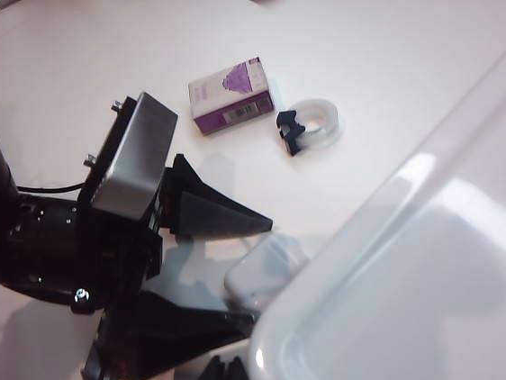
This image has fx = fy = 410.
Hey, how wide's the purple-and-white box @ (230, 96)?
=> Somewhere near 7.3 cm.
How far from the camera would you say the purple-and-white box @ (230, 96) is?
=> Maybe 37.1 cm.
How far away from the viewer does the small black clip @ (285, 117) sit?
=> The camera is 34.9 cm from the small black clip @ (285, 117).
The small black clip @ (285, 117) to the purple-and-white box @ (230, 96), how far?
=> Around 5.9 cm.
